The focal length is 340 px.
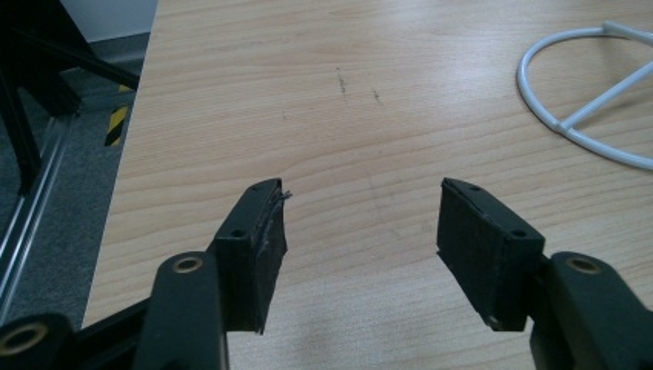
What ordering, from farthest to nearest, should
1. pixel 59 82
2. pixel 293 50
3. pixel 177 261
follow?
pixel 59 82
pixel 293 50
pixel 177 261

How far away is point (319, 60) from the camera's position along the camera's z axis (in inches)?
10.13

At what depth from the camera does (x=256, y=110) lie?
23.0cm

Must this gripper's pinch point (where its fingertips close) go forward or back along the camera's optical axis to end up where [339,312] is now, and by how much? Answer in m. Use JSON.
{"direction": "forward", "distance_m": 0.035}

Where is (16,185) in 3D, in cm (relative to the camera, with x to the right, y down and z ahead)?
(-110.5, 0.2, 118.0)

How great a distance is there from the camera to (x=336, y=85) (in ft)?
0.784

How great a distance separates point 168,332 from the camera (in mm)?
51

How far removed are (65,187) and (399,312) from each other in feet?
4.570

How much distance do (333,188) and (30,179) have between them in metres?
1.437

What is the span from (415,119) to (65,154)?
58.38 inches

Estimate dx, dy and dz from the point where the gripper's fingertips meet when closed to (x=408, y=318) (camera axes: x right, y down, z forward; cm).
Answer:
(2.6, 5.0, 3.1)

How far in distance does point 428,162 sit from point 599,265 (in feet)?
0.431

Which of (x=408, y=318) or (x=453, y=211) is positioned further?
(x=408, y=318)

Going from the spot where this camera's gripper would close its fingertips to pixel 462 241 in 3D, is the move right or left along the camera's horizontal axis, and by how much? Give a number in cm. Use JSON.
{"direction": "right", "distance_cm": 2.7}

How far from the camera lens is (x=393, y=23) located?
28.0cm

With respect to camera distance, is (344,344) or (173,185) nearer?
(344,344)

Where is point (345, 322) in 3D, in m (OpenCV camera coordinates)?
(0.008, 0.060, 0.146)

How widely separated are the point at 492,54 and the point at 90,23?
1624mm

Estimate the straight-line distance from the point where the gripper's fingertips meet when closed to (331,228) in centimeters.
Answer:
6.1

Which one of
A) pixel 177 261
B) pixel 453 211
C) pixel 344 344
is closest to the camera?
pixel 177 261

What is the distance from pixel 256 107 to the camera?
231 mm

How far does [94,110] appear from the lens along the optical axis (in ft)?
4.596

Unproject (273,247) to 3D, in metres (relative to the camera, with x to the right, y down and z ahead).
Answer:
(-0.014, 0.016, 0.089)

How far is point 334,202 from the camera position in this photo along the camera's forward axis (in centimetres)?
18.2

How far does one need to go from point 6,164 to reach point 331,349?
5.386 ft

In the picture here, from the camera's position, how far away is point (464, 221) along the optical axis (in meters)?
0.088
